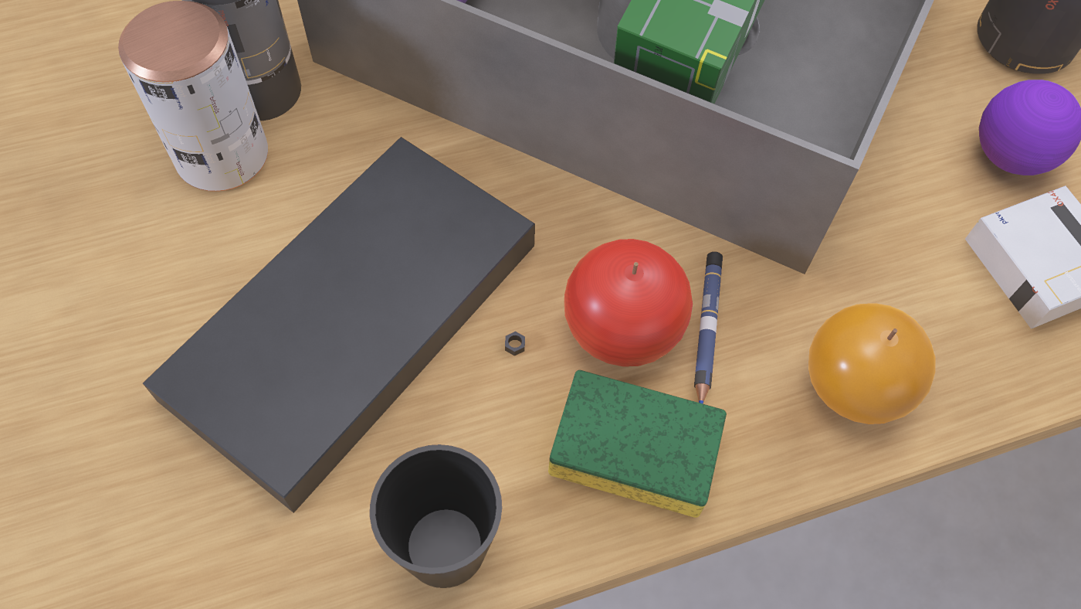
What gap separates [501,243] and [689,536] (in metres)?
0.219

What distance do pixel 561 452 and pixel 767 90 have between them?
0.341m

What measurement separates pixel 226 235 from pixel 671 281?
1.015 feet

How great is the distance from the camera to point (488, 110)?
697mm

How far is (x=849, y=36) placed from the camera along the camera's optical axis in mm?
777

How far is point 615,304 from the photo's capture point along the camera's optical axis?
581 mm

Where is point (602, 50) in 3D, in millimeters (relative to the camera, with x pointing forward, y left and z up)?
(764, -48, 197)

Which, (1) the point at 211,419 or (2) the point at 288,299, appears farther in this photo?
(2) the point at 288,299

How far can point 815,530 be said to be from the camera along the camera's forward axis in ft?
4.158

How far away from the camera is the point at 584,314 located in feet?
1.941

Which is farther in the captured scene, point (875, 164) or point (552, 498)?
point (875, 164)

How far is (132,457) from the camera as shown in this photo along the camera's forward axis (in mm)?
601

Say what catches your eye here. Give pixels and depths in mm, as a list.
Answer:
- sponge (638,443): 582 mm

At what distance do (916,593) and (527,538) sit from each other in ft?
2.742

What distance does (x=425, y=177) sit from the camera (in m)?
0.670

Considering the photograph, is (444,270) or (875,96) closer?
(444,270)

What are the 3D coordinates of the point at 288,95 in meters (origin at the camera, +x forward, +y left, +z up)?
(0.722, 0.185, 0.153)

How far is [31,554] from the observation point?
1.875 ft
